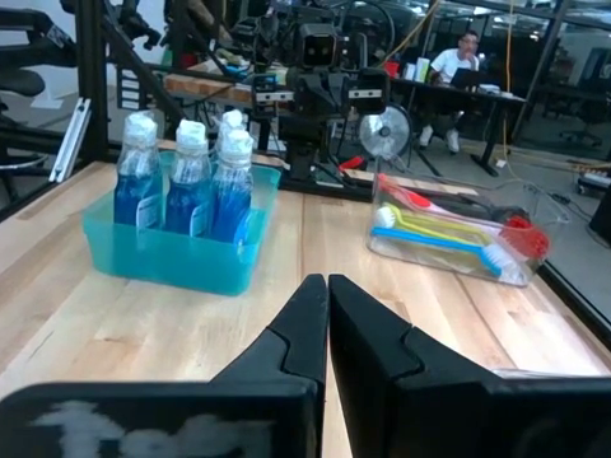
Okay, the surface at 427,125 versus the surface at 359,411: which one's closer to the camera? Answer: the surface at 359,411
How much distance separates the camera from the surface at 353,185 (centimeters)? Answer: 77.8 centimetres
Report the point-to-point distance between the surface at 406,239 and the surface at 359,411. In centimeters, please. Answer: 50.8 centimetres
Does the camera see the surface at 406,239 from a shorter distance than the surface at 589,57? Reply YES or NO. Answer: YES
I'd like to know the distance between the surface at 353,185 and the surface at 589,57. In centimeters, please. Answer: 452.9 centimetres
Tell me the distance from the camera to the surface at 220,215. In centimeters, please. Answer: 42.0 centimetres
